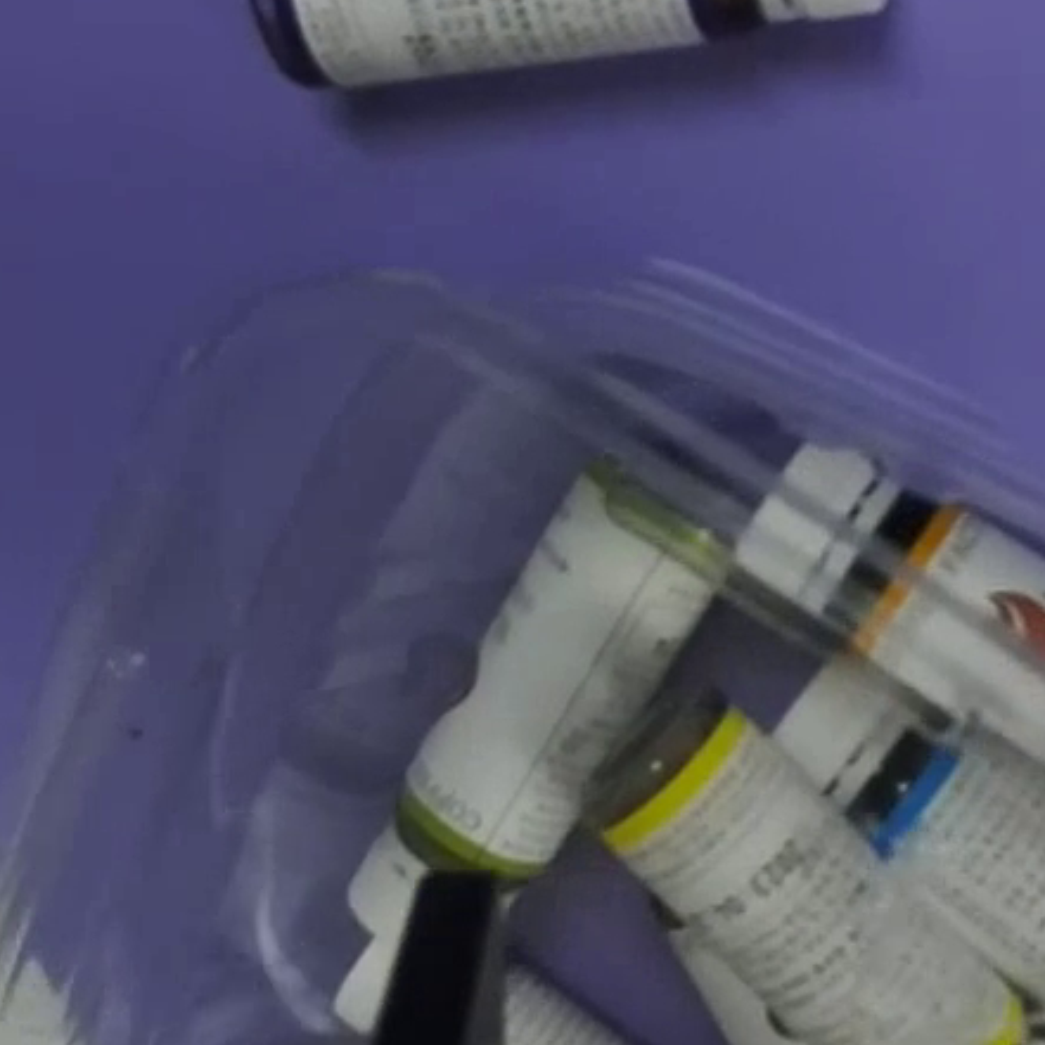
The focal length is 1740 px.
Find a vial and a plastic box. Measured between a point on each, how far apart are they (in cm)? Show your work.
Vial: pixel (731, 840), depth ≈ 21.9 cm
Plastic box: pixel (385, 420), depth ≈ 25.9 cm
Gap in the image plane ≈ 7.8 cm
Depth gap = 25.9 - 21.9 = 4.0 cm
Distance = √(gap in the image plane² + depth gap²) = √(7.8² + 4.0²) = 8.8 cm
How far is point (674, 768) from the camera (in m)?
0.228
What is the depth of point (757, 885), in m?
0.217
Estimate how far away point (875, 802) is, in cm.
22.9
